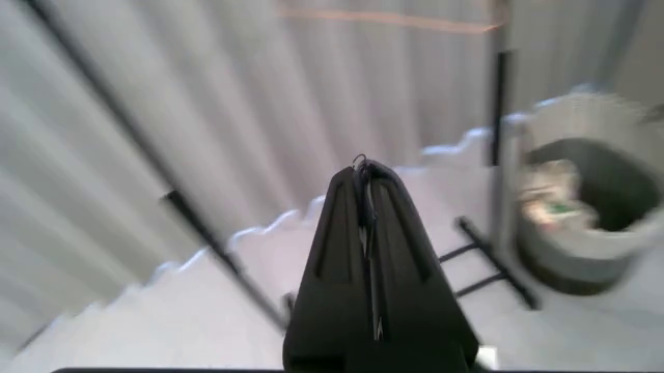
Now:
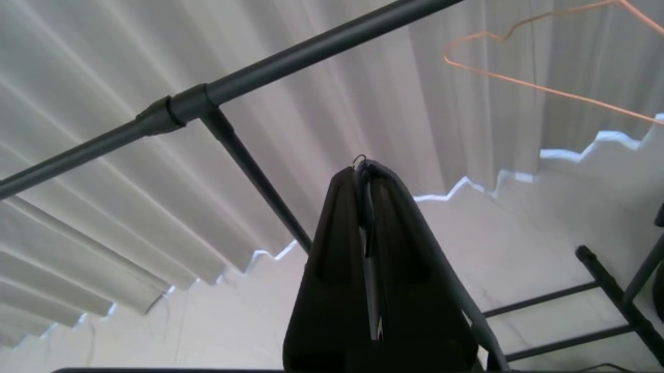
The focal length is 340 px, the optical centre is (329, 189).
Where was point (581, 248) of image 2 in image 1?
[460, 218]
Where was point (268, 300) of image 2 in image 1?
[171, 312]
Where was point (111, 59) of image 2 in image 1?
out of view
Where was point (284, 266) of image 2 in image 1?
[191, 277]
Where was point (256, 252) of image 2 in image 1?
[162, 264]
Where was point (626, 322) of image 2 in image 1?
[497, 272]
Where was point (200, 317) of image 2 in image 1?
[93, 343]
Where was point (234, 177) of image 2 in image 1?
[129, 175]
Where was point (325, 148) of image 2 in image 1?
[222, 143]
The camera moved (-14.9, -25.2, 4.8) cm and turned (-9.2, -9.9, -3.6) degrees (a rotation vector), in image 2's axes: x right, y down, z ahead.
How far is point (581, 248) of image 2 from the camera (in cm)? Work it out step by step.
Match in image 1: (460, 218)
Lens distortion: small
Corrected for the turn = (460, 218) rotated by (9.2, 9.9, 3.6) degrees = (532, 174)
Parallax in y = 174 − 248 = -74 px
Pixels from centre = 174 − 189 = -15 px
Depth = (focal length × move down − pixels from centre × move ahead) ÷ parallax = (340 × (-25.2) − (-15) × 4.8) ÷ (-74) = (-8568 − (-72)) ÷ (-74) = -8496 ÷ (-74) = 114.8 cm
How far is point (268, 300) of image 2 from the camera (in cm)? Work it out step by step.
Match in image 1: (171, 312)
Lens distortion: small
Corrected for the turn = (171, 312) rotated by (9.2, 9.9, 3.6) degrees = (238, 240)
Parallax in y = 240 − 300 = -60 px
Pixels from centre = 240 − 189 = 51 px
Depth = (focal length × move down − pixels from centre × move ahead) ÷ parallax = (340 × (-25.2) − 51 × 4.8) ÷ (-60) = (-8568 − 244.8) ÷ (-60) = -8812.8 ÷ (-60) = 146.9 cm
